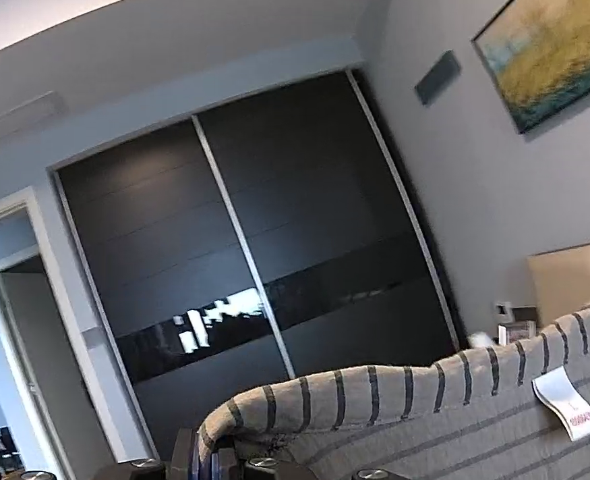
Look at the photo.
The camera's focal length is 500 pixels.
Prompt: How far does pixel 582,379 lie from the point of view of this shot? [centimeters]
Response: 19.0cm, roughly.

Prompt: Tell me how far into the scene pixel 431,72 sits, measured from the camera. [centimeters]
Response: Around 215.9cm.

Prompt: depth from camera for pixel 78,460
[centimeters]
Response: Looks like 321.4cm.

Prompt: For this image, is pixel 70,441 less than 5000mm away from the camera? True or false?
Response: true

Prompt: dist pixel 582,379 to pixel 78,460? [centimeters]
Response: Around 381.2cm, point to point.

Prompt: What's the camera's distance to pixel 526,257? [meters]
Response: 1.917m or so.

